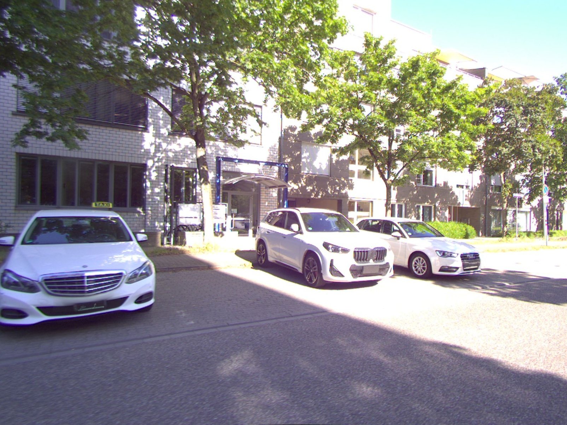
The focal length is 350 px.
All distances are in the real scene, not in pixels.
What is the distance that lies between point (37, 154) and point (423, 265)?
15.0 meters

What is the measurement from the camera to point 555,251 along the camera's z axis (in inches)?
573

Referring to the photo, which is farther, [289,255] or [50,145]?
[50,145]

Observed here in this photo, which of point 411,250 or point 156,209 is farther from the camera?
point 156,209

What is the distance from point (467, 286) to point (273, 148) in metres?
13.4

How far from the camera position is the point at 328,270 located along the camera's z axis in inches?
271

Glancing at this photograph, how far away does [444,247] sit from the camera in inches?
321

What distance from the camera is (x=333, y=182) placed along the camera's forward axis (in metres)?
20.9

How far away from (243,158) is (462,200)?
19.0m

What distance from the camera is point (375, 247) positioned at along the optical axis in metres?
7.02

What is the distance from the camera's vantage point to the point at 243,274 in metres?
8.29

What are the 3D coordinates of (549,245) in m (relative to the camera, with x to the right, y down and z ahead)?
(13.93, 1.67, 17.55)

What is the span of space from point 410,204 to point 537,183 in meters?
8.52

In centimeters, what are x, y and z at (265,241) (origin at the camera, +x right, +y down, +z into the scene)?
(-47, 75, 930)

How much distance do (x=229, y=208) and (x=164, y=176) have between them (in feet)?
16.0

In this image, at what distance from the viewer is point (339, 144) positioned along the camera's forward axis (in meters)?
17.1

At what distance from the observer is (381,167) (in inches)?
738

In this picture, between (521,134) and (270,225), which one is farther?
(521,134)

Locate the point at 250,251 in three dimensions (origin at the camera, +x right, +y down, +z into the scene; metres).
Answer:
(-1.08, 1.22, 11.51)

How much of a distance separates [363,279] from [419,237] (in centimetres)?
202

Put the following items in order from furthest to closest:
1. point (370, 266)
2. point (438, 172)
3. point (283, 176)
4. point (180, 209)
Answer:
point (438, 172)
point (283, 176)
point (180, 209)
point (370, 266)

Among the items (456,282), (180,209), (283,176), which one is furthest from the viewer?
(283,176)

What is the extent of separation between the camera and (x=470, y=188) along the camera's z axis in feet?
89.2
